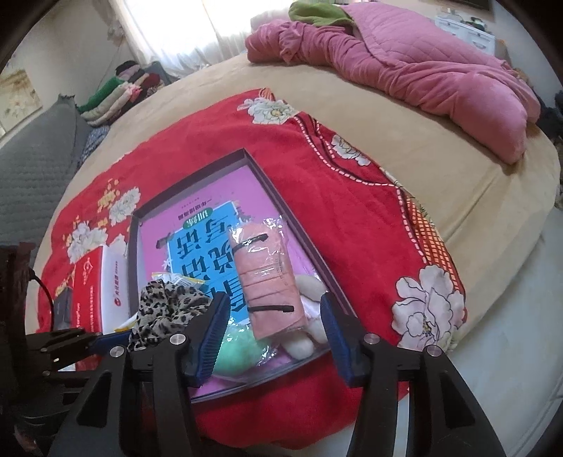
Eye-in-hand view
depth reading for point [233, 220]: 28 cm.
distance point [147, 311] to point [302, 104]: 51 cm.
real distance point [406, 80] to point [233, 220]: 47 cm.
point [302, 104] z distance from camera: 44 cm.
